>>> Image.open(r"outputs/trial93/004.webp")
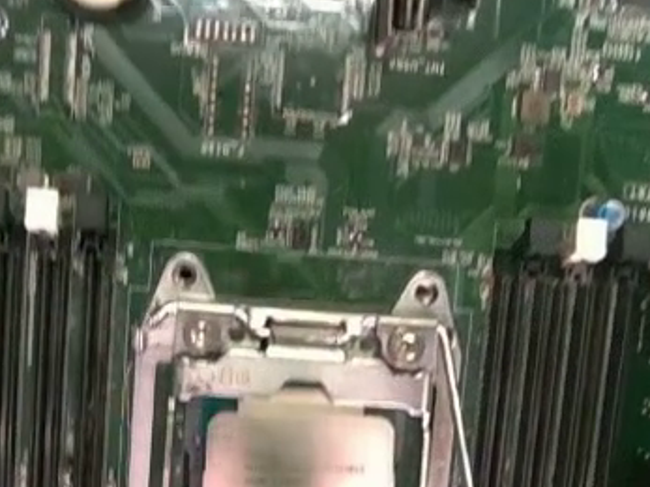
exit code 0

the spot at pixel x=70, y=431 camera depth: 165 millimeters
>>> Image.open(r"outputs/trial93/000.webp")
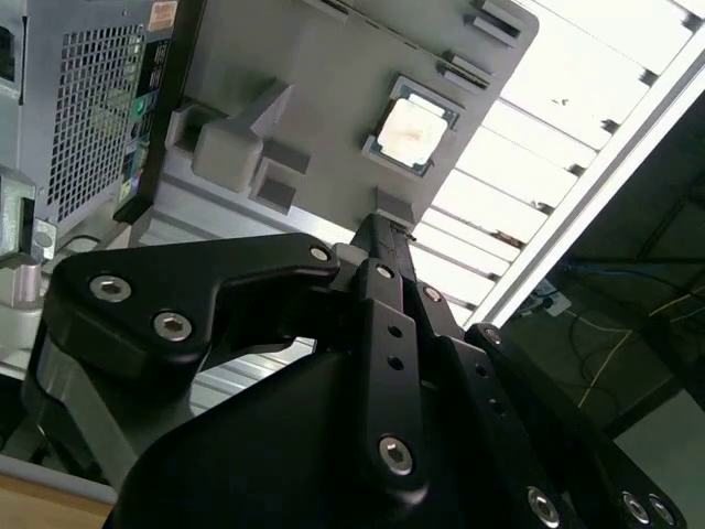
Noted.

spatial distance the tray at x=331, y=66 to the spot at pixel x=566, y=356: 1527 millimeters
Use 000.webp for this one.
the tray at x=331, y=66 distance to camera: 319 millimeters
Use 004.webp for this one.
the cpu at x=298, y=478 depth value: 167 millimeters
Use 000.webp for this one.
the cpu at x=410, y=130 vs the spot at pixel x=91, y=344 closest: the spot at pixel x=91, y=344
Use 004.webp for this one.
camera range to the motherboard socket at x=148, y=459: 166 millimeters
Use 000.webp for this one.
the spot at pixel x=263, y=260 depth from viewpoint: 98 millimeters
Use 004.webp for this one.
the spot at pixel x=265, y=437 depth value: 166 millimeters
